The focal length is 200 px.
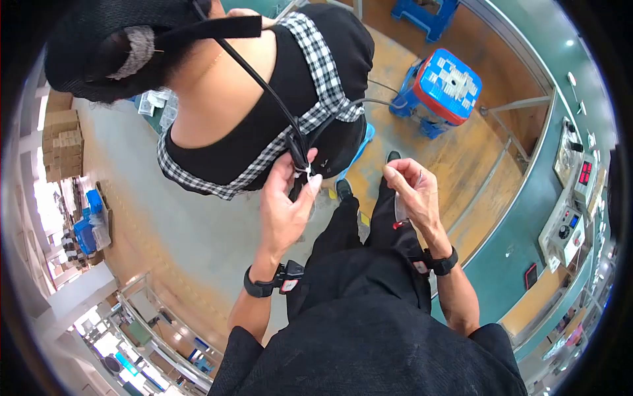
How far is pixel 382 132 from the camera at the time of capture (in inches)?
47.23

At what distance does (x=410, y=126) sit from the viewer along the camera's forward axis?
1.130m

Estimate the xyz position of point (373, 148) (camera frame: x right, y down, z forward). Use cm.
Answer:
(37.6, -30.4, 124.6)

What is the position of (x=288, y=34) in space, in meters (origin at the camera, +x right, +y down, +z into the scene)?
(-0.028, -0.170, 0.164)

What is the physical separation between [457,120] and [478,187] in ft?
2.784

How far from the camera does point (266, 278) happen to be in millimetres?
280

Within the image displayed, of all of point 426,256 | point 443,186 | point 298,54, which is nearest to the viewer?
point 298,54

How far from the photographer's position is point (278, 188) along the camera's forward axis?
26.2 centimetres

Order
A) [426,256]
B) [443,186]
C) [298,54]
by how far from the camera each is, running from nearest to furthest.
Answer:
1. [298,54]
2. [426,256]
3. [443,186]

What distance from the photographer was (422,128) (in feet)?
3.612

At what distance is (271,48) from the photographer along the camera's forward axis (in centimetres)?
16.5

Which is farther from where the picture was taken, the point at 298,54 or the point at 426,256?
the point at 426,256

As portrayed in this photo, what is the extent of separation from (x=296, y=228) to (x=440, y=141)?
4.144 feet

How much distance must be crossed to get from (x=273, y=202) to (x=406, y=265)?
316mm

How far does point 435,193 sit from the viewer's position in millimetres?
282

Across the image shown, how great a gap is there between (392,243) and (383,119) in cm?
96.2

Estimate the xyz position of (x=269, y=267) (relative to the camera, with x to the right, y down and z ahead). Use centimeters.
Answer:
(-6.5, 10.4, 27.3)

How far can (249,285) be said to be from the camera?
0.285 metres

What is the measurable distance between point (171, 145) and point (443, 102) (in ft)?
2.953

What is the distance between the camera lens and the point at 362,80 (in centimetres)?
25.1

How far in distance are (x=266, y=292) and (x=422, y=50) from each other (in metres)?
1.588

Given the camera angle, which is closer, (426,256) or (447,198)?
(426,256)
